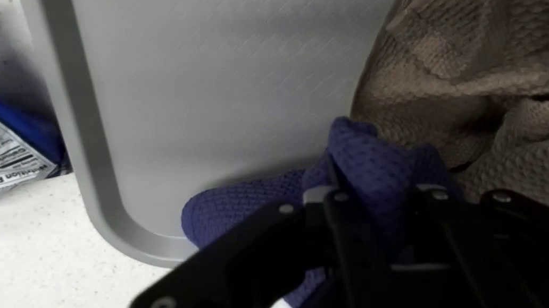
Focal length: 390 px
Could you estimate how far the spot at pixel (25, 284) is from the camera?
37.3 centimeters
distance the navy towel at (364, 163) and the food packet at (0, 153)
22.1 centimeters
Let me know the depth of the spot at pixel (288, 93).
24.6 centimeters
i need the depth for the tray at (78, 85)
24.6 centimeters
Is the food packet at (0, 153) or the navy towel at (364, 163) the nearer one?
the navy towel
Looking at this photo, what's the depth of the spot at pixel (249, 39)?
22.9 centimeters
